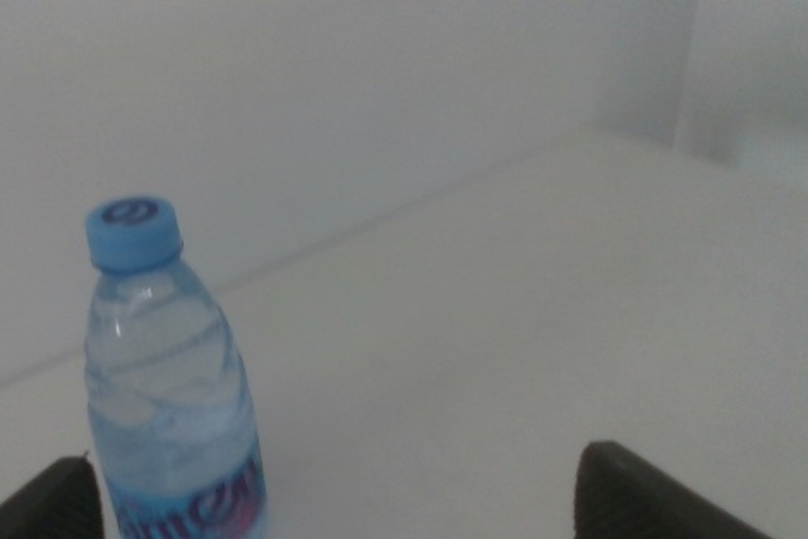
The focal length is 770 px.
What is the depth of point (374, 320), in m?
0.488
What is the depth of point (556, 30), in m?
0.643
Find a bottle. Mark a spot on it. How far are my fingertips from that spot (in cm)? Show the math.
Where the fingertips would meet: at (343, 499), depth: about 11.9 cm
Bottle: at (170, 481), depth: about 30.4 cm
Ahead = object depth - fingertip depth = 30.4 - 11.9 = 18.5 cm
Right of the fingertips: about -6.2 cm
Down from the fingertips: about 3.7 cm
Total distance = sqrt(ahead^2 + right^2 + down^2) = sqrt(18.5^2 + (-6.2)^2 + 3.7^2) = 19.9 cm
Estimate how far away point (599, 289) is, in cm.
49.8
